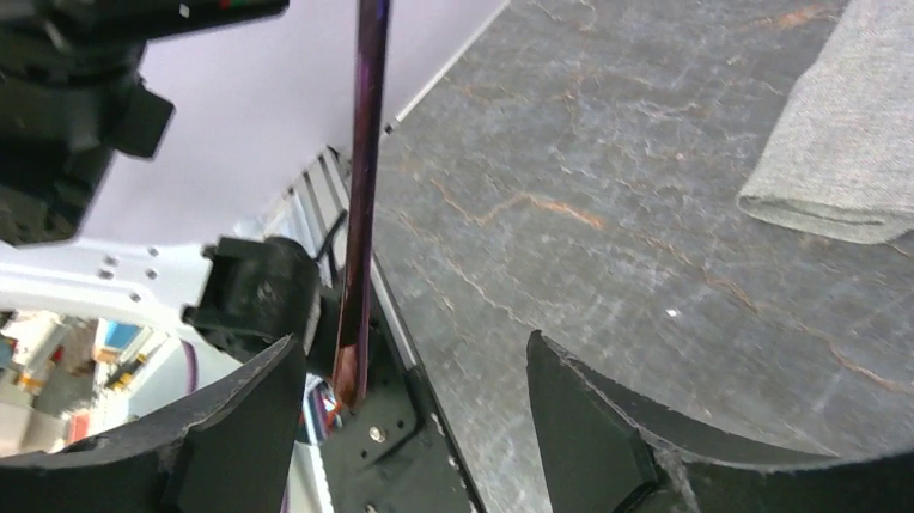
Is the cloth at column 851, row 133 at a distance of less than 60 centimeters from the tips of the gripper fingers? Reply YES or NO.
YES.
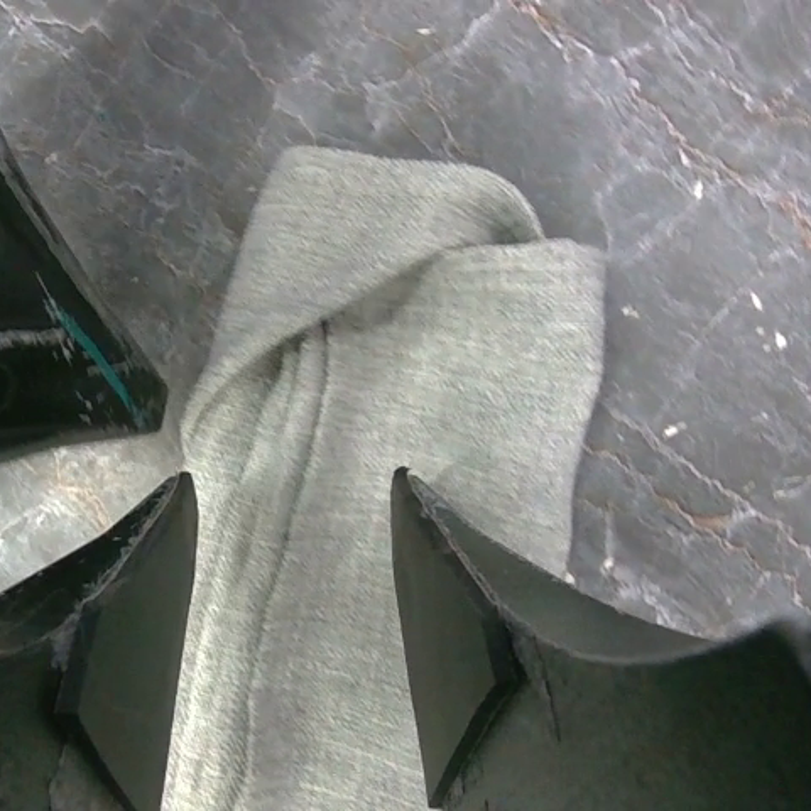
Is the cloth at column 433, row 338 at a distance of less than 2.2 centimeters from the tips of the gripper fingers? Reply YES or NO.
NO.
